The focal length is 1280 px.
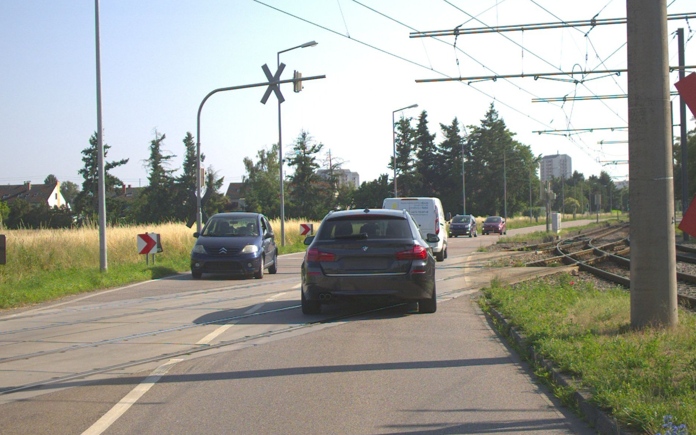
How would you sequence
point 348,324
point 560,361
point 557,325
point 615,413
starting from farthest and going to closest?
point 348,324 > point 557,325 > point 560,361 > point 615,413

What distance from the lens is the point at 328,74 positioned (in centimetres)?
3815

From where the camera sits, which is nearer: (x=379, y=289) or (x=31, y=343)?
(x=31, y=343)

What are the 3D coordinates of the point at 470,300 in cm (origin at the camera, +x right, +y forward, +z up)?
(196, 2050, -132)

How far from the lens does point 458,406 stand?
9527 mm

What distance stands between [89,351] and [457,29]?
1180 inches

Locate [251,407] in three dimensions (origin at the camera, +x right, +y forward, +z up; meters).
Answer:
(-0.72, 9.48, -1.39)

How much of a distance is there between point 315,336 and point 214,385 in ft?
12.8

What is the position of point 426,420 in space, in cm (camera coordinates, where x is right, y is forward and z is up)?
(55, 895, -141)

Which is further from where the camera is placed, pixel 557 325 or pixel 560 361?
pixel 557 325

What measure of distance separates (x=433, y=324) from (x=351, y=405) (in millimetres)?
6455

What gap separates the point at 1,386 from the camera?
34.3 feet

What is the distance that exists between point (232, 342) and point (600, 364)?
4919 millimetres

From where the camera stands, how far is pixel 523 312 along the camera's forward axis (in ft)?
51.5

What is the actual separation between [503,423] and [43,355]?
5660 mm

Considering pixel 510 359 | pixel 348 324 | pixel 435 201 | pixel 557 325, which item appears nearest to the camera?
pixel 510 359

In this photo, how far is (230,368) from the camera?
11622mm

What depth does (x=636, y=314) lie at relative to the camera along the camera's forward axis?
14880mm

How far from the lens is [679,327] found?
12812 millimetres

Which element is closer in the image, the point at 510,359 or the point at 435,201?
the point at 510,359

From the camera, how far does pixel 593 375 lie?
1010 centimetres

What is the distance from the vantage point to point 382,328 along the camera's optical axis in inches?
601

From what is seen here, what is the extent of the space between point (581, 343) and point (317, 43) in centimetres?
4218
